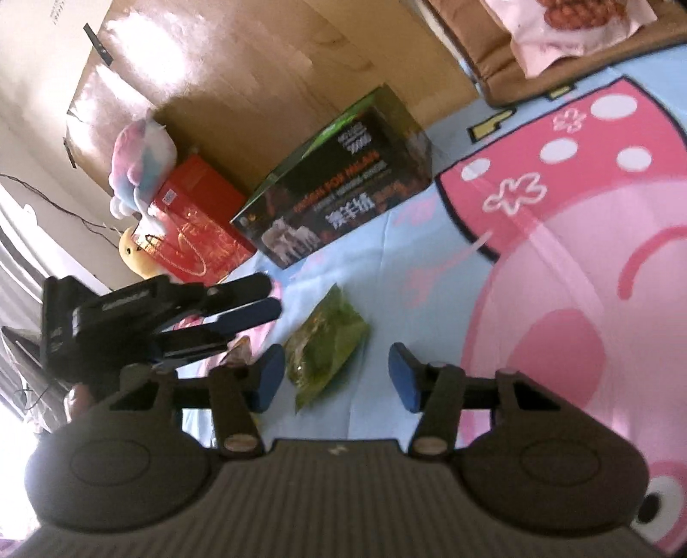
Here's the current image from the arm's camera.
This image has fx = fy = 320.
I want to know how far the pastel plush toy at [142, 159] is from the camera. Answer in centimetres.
41.2 cm
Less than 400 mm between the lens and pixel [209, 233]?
no
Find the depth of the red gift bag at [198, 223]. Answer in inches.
19.3 in
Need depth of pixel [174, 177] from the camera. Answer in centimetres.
44.7 cm
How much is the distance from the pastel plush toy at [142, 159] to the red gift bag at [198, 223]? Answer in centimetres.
14.6 cm
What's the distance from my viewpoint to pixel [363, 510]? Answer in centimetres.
3.9 cm
